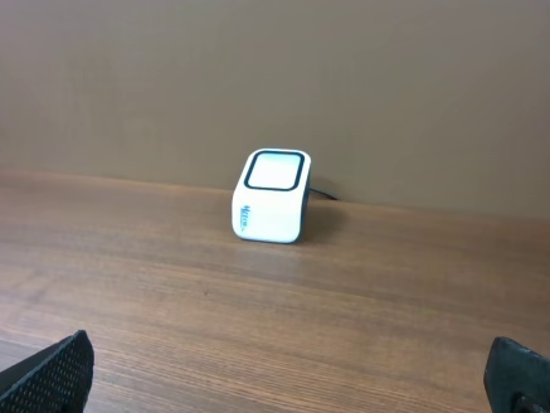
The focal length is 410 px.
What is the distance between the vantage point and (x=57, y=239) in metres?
0.549

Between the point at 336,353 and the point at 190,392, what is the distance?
0.408ft

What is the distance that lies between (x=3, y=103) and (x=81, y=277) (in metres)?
0.493

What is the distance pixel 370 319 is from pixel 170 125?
46.1 cm

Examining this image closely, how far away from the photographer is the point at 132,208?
0.636 metres

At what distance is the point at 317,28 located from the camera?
0.548 m

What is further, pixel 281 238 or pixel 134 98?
pixel 134 98

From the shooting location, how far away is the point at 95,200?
666 mm

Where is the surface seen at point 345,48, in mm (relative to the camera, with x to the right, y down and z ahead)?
(96, -214, 548)

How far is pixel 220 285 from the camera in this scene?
448 millimetres

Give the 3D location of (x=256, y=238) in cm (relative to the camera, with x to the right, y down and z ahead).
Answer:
(-2.4, 4.1, 53.0)

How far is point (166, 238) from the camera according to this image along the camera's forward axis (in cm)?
54.4

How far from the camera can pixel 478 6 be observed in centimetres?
48.2

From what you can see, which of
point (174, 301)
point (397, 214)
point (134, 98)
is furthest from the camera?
point (134, 98)

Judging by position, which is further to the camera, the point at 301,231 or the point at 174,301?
the point at 301,231

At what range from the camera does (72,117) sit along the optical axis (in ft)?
2.404

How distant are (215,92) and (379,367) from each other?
0.463 m
